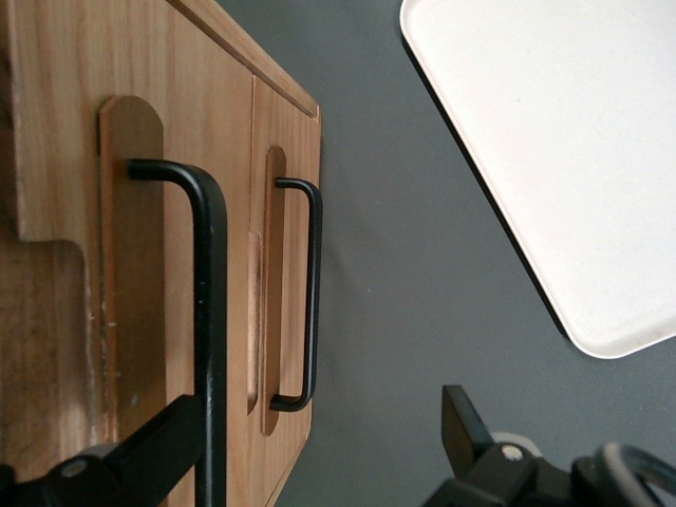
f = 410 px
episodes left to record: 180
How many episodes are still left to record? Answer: There are 180 episodes left to record.
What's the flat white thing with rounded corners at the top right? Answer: It looks like a white tray with a dark outer side.
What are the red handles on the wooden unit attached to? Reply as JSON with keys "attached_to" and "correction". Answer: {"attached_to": "brown strips with rounded ends on the wooden fronts", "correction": "the handles are black, not red"}
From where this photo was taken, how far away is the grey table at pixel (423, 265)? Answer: 403 mm
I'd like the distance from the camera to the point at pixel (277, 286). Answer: 295 mm
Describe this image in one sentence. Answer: A wooden cabinet-like unit with black bar handles sits on a grey surface near a white tray with rounded corners, with black gripper parts at the bottom edge.
